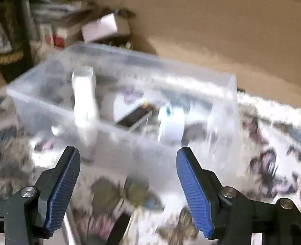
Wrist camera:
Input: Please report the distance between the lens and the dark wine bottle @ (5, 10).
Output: 24.4 cm.
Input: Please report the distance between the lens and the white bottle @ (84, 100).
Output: 27.0 cm.
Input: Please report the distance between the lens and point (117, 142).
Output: 18.5 cm.
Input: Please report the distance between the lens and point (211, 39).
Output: 36.6 cm.
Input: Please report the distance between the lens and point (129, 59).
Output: 31.5 cm.
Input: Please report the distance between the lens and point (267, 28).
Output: 31.3 cm.
